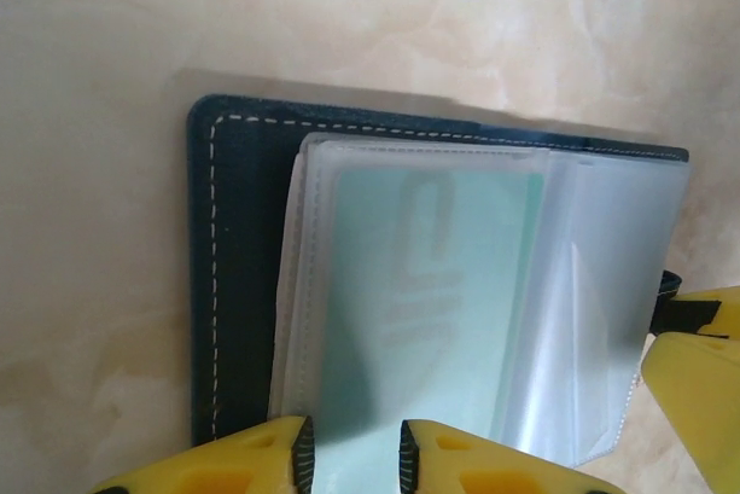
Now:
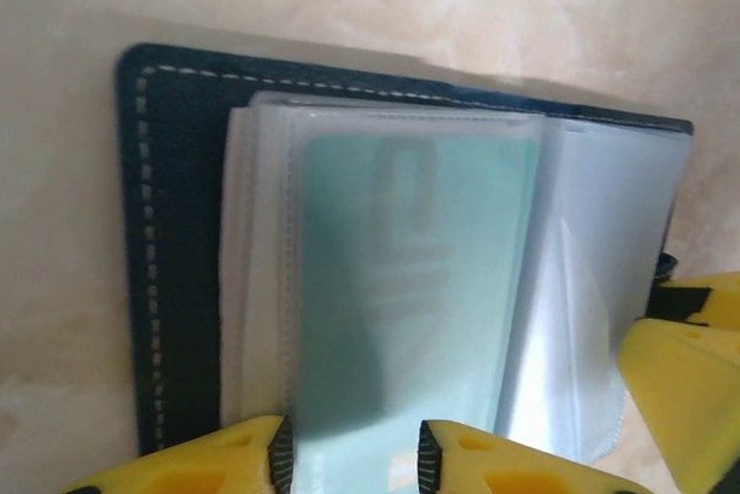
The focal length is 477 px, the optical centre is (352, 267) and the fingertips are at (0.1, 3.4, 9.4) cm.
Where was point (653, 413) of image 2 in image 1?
[681, 419]
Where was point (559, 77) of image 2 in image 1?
[587, 103]
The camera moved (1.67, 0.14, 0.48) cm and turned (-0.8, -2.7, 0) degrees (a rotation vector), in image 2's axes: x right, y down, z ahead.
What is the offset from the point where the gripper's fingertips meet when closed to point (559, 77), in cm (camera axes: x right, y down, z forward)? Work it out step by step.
In image 1: (587, 103)
Lens distortion: small
With the camera's turn undone = (587, 103) rotated by (0.8, 2.7, 0) degrees = (617, 91)
Disparity in x = 617 - 559 = 58 px
Pixels from centre = 617 - 352 = 265 px
Depth = (focal length × move right - pixels from centre × move ahead) / disparity = (477 × 1.67 - 265 × 0.48) / 58 = (796.59 - 127.2) / 58 = 669.39 / 58 = 11.5 cm
Right of the camera = (x - centre x) × depth / focal length = (559 - 352) × 11.5 / 477 = 5.0 cm
Down from the camera = (y - centre y) × depth / focal length = (77 - 267) × 11.5 / 477 = -4.6 cm
Offset = (right, down, depth) - fingertips = (5.0, -4.6, 11.5) - (0.1, 3.4, 9.4) = (4.9, -8.0, 2.1) cm
Between the fingers? no
